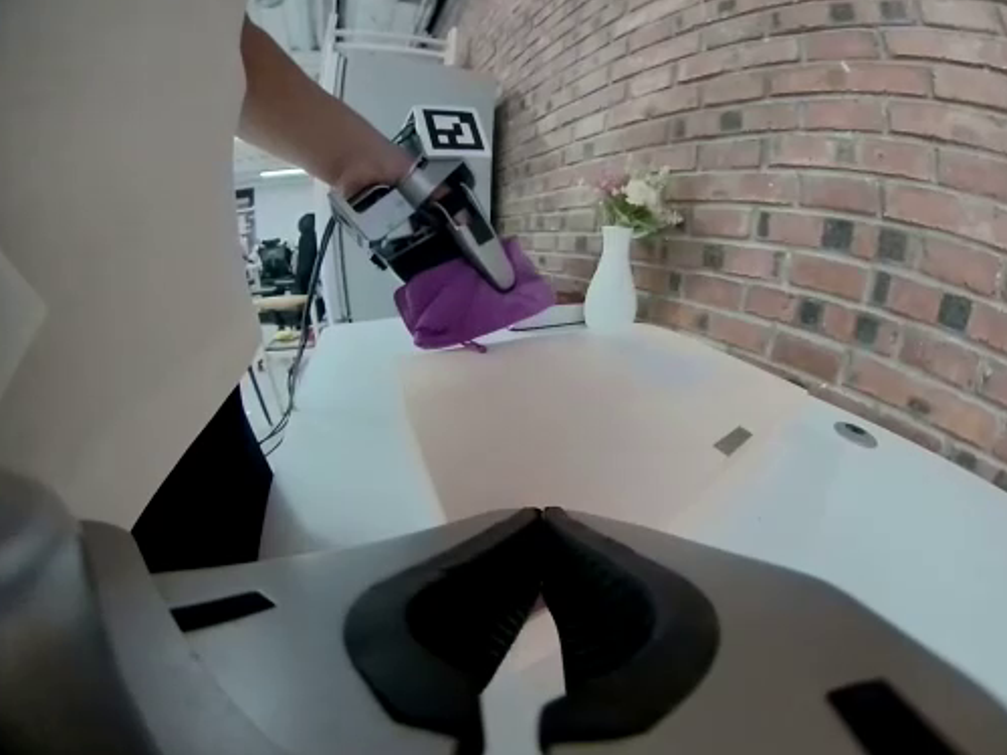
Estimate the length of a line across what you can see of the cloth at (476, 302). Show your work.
Physical span ~ 8.4 cm
Opposite edges: (455, 260), (491, 332)
Apparent span = sqrt((491 - 455)**2 + (332 - 260)**2) = 80 px
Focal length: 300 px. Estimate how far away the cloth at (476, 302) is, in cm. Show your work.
Distance from the camera = focal length * physical span / apparent span = 300 * 8.4 / 80 = 31.5 cm
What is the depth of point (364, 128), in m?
0.225
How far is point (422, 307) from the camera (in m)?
0.292
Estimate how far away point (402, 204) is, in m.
0.248
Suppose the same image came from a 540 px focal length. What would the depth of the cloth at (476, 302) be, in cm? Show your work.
Distance from the camera = focal length * physical span / apparent span = 540 * 8.4 / 80 = 56.7 cm
